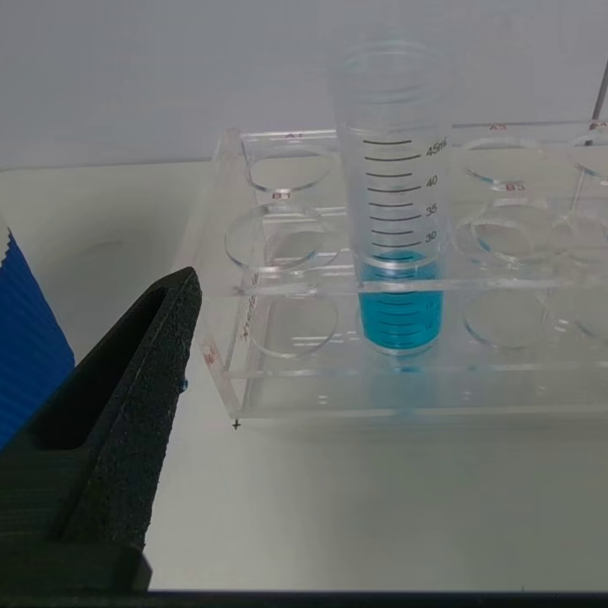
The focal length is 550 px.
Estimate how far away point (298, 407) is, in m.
0.213
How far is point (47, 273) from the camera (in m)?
0.272
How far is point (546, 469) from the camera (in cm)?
19.4
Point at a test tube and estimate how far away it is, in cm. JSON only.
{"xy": [403, 182], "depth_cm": 13.2}
